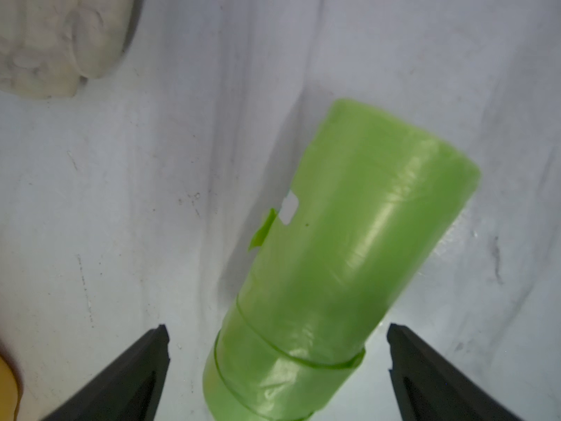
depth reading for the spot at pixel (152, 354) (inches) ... 3.5
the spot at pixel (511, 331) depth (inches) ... 4.7
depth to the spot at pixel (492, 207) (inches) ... 4.3
